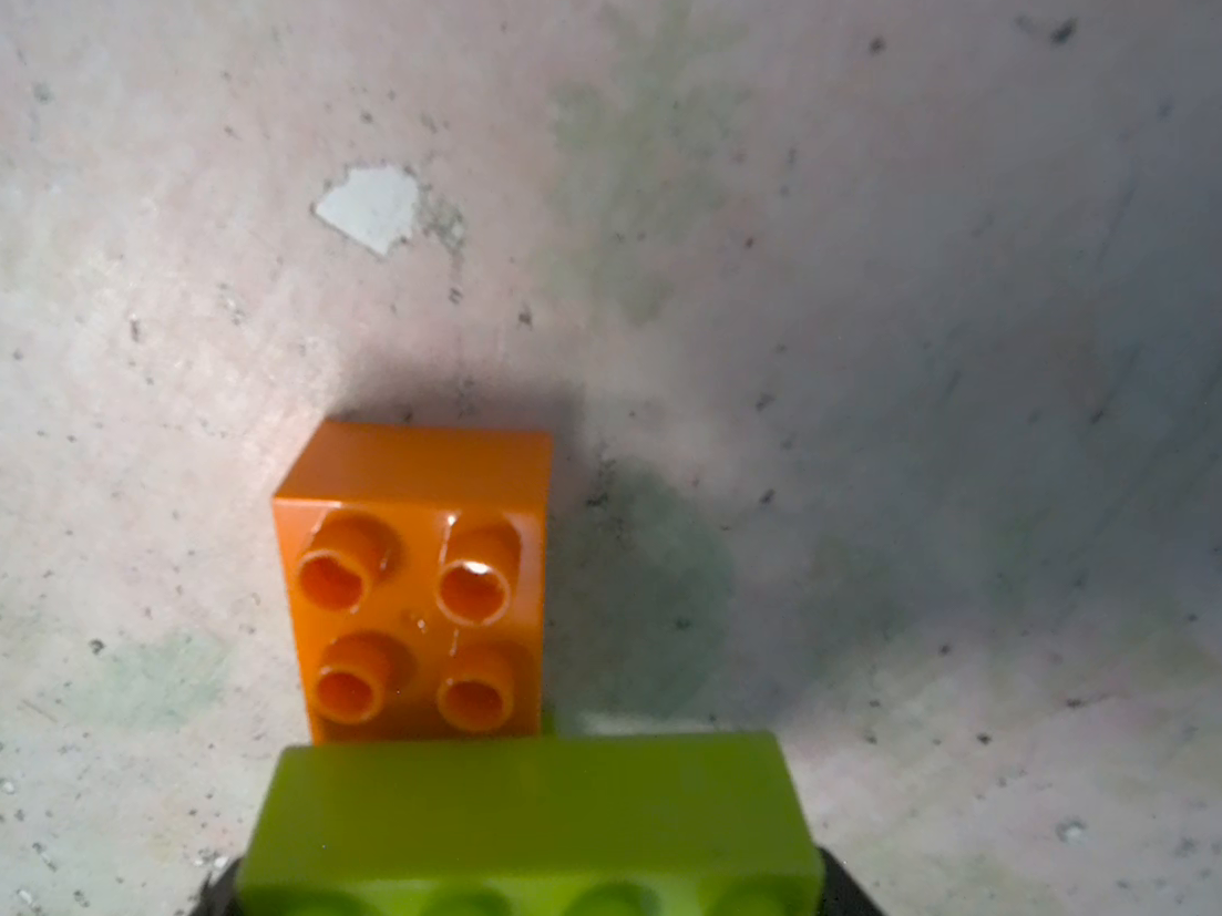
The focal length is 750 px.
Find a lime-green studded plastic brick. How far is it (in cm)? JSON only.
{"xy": [526, 892], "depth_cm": 7.7}
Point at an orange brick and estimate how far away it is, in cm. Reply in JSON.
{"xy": [408, 513], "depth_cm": 8.4}
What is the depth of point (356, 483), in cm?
8.7
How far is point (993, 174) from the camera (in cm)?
8.4
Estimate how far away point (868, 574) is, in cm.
10.8
